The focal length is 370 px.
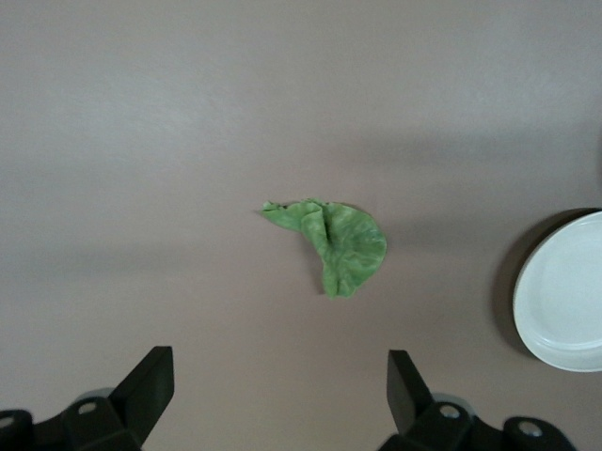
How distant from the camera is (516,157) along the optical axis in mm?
391

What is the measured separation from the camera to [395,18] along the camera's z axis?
354mm

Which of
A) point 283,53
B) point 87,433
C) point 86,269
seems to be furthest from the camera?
point 86,269

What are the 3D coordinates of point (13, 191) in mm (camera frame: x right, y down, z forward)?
(-315, -42, 391)

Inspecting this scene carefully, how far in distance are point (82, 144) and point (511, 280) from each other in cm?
50.3

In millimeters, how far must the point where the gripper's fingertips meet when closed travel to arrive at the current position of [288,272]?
257

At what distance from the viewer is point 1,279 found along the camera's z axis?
0.417 metres

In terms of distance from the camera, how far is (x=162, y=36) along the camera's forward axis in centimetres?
35.5

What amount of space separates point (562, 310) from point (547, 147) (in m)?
0.195

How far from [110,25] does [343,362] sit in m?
0.446

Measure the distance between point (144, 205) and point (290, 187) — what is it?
0.161 metres

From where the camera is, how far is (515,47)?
363 millimetres

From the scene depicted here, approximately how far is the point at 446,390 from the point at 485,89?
36.3cm

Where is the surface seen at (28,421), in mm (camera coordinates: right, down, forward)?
(-81, 56, 106)

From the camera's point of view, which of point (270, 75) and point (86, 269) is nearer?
point (270, 75)

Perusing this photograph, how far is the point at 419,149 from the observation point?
38.7 cm

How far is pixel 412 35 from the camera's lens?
359mm

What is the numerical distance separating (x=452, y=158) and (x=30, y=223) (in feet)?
1.538

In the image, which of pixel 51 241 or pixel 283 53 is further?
pixel 51 241

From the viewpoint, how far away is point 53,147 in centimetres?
38.1

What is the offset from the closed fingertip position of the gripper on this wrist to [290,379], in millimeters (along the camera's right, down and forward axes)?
(-7, 126, 293)

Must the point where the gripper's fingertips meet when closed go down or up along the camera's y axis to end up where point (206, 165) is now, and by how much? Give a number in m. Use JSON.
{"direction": "up", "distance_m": 0.130}

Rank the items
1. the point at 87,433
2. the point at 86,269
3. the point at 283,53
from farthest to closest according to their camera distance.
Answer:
1. the point at 86,269
2. the point at 283,53
3. the point at 87,433

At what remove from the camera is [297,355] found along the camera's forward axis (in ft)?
1.473

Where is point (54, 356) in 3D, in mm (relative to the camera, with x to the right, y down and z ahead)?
(-307, 156, 444)

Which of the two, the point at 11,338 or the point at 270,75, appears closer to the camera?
the point at 270,75

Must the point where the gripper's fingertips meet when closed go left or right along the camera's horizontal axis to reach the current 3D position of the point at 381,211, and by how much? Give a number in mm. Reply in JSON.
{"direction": "right", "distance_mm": 96}
